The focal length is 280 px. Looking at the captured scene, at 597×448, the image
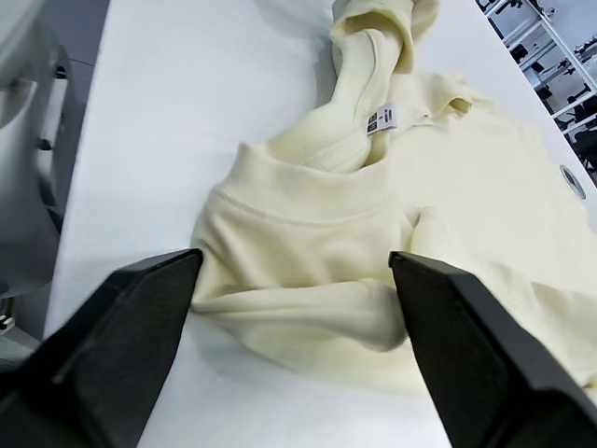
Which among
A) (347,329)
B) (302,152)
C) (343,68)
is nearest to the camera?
(347,329)

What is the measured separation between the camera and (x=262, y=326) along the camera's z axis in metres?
0.092

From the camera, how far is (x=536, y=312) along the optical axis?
17.5 centimetres

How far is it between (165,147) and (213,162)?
0.77 inches

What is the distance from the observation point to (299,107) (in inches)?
6.61

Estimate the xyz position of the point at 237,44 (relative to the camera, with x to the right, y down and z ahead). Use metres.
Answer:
(-0.035, -0.114, 0.165)

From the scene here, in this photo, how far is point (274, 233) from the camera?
0.099 m

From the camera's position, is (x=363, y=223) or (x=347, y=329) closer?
(x=347, y=329)

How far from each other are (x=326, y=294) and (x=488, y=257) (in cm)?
14.3

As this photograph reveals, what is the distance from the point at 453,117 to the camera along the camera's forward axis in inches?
9.59

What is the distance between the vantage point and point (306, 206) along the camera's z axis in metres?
0.110

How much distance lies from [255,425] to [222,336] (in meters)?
0.030

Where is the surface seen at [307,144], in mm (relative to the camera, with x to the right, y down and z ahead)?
(4, -42, 124)

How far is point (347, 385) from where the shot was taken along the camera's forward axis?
0.344ft

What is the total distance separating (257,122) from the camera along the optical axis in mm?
147

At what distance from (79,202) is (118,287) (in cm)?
5.4

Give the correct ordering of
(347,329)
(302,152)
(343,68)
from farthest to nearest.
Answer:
1. (343,68)
2. (302,152)
3. (347,329)

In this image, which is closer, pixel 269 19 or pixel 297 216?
pixel 297 216

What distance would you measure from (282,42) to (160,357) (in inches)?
7.76

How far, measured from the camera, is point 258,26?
18.1 centimetres

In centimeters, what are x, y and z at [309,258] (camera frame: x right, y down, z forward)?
(0.4, 0.7, 10.7)

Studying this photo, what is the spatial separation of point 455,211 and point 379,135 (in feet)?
0.271

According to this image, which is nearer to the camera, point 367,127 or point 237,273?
point 237,273
